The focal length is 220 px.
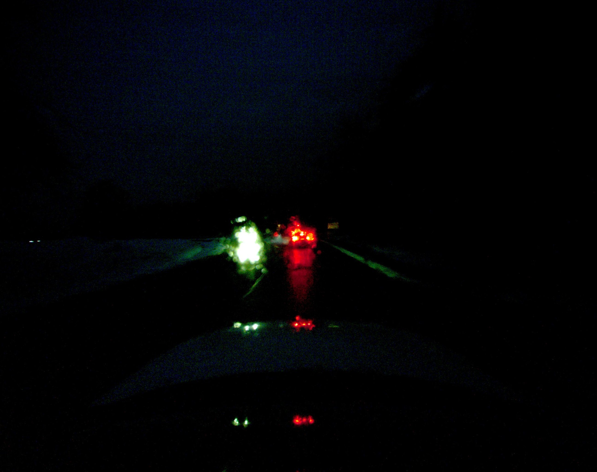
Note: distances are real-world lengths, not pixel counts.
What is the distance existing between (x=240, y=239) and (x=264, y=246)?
7.18 m

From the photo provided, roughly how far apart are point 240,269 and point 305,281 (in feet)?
13.1

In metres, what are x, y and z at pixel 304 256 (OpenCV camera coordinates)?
(0.13, 1.38, 14.45)

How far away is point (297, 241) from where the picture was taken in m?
23.6

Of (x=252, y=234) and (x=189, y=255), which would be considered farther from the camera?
(x=252, y=234)

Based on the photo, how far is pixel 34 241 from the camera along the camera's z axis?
55670mm

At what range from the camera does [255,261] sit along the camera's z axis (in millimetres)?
12619

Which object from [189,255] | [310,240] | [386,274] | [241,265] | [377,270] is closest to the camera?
[386,274]

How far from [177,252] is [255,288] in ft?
46.5

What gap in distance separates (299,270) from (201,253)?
45.8 feet

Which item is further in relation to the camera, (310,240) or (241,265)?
(310,240)

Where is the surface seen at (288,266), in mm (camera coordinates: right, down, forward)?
(-644, 1436, 10058)

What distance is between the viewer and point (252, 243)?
36.2 metres

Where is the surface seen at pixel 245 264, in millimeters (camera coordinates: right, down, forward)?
(-2791, 1464, 10964)

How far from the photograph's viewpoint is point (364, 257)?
12.4 meters

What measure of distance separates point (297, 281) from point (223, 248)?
718 inches

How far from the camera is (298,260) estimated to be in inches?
489

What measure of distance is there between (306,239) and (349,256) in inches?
397

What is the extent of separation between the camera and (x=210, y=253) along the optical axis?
58.3 feet

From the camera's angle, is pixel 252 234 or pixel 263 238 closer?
pixel 263 238

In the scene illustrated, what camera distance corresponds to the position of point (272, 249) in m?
30.8

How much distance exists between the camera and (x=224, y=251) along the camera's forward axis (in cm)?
2114

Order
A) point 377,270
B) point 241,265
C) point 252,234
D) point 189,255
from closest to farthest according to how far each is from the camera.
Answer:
point 377,270 < point 241,265 < point 189,255 < point 252,234
